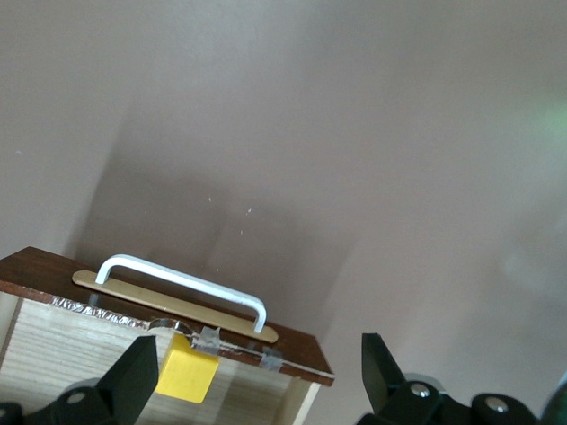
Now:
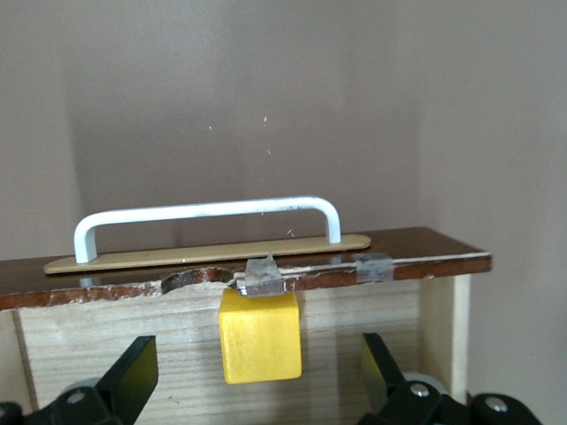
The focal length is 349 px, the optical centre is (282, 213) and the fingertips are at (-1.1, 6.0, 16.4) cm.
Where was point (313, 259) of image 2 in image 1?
[240, 339]
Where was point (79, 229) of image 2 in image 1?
[107, 262]
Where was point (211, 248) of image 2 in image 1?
[183, 304]
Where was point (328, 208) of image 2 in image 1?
[262, 311]
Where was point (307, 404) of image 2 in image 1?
[192, 419]
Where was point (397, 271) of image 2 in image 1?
[282, 368]
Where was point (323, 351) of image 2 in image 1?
[218, 388]
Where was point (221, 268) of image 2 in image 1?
[186, 324]
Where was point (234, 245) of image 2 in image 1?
[197, 307]
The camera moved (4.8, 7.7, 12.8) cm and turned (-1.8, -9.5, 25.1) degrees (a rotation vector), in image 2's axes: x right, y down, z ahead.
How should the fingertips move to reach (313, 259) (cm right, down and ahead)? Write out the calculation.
Match in image 1: (240, 339)
Lens distortion: small
Corrected for the turn = (240, 339) rotated by (1.8, 9.5, -25.1) degrees = (351, 321)
Parallax in y = 321 − 259 = 62 px
Pixels from centre = 321 − 213 = 108 px
Depth = (focal length × move down − pixels from centre × move ahead) ÷ parallax = (349 × 7.7 − 108 × 12.8) ÷ 62 = (2687.3 − 1382.4) ÷ 62 = 1304.9 ÷ 62 = 21.0 cm
Right of the camera = (x − centre x) × depth ÷ focal length = (313 − 282) × 21.0 ÷ 349 = 1.9 cm
Down from the camera = (y − centre y) × depth ÷ focal length = (259 − 213) × 21.0 ÷ 349 = 2.8 cm
From the fingertips = (right, down, depth) − fingertips = (1.9, 2.8, 21.0) − (-1.1, 6.0, 16.4) = (3.0, -3.2, 4.6) cm
Between the fingers? no
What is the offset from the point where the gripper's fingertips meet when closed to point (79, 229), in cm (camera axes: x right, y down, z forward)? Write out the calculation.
Match in image 1: (107, 262)
Lens distortion: small
Corrected for the turn = (107, 262) rotated by (1.8, 9.5, -25.1) degrees = (205, 302)
Parallax in x = 205 − 79 = 126 px
Pixels from centre = 205 − 282 = -77 px
Depth = (focal length × move right − pixels from centre × move ahead) ÷ parallax = (349 × 4.8 − (-77) × 12.8) ÷ 126 = (1675.2 − (-985.6)) ÷ 126 = 2660.8 ÷ 126 = 21.1 cm
Right of the camera ≈ -12.4 cm
Down from the camera ≈ 1.0 cm
From the fingertips = (right, down, depth) − fingertips = (-12.4, 1.0, 21.1) − (-1.1, 6.0, 16.4) = (-11.3, -5.0, 4.7) cm
Between the fingers? no
